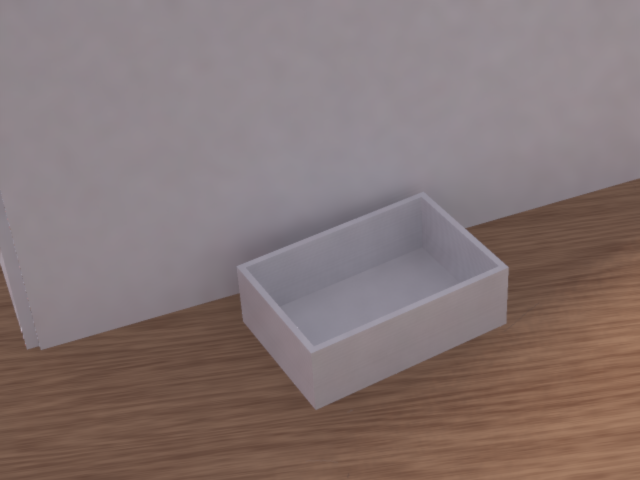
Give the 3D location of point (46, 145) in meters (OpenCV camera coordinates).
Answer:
(-0.129, -0.044, 0.627)

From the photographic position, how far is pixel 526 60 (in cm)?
70.3

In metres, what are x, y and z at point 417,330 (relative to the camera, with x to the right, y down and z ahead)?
(0.048, 0.045, 0.659)

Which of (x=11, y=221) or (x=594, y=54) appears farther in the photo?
(x=594, y=54)

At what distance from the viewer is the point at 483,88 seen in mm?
703

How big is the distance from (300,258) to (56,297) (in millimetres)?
127

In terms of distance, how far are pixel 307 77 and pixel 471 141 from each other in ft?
0.36

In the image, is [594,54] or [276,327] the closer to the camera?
[276,327]

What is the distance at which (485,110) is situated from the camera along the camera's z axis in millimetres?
713

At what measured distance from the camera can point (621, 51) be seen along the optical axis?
723 mm

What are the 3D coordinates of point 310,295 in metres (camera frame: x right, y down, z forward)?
(-0.005, 0.030, 0.714)

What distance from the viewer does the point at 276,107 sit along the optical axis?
0.66 metres

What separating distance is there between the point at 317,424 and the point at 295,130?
148 millimetres

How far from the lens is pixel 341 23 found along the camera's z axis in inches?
25.51

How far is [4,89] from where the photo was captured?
23.74 inches

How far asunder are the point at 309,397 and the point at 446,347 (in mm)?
77

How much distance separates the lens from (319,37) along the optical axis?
648 millimetres

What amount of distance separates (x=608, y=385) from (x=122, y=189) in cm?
25.7

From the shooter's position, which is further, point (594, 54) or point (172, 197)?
point (594, 54)

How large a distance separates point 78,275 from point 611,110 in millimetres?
307

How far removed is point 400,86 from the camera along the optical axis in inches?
26.89
